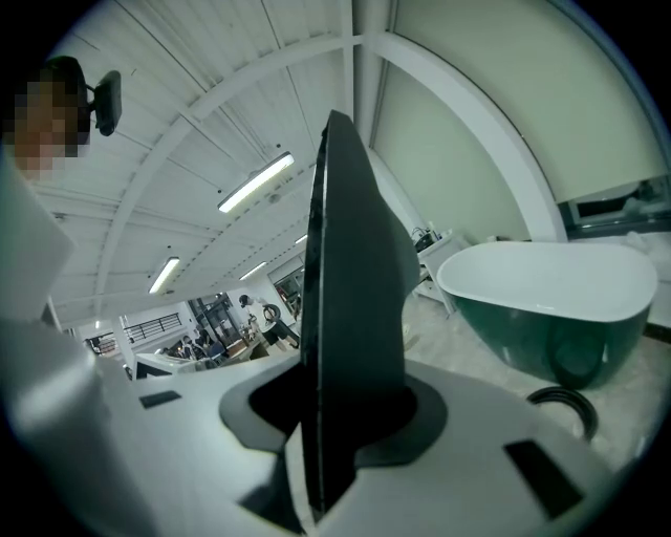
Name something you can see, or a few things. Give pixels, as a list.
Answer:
- black floor nozzle (356, 295)

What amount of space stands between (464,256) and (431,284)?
63.0cm

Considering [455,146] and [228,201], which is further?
[228,201]

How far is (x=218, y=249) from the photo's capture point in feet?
9.468

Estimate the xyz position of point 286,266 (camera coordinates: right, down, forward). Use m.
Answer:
(-1.487, -0.110, 4.577)

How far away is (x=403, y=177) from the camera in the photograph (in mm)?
2017

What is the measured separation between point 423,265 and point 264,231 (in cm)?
359.8

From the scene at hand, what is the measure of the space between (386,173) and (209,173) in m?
2.504

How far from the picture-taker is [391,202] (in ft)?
8.210

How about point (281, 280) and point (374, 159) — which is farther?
point (281, 280)

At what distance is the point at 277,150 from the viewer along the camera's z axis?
178.1 cm

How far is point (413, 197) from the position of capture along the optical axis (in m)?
2.079

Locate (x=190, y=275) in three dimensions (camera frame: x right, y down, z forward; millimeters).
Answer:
(-3449, 109, 2940)

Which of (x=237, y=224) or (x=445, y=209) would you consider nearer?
(x=445, y=209)

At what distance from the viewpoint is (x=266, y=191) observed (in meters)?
2.468

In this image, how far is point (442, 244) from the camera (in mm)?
1483

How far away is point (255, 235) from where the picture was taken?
3631 millimetres

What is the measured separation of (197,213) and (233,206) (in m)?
0.711
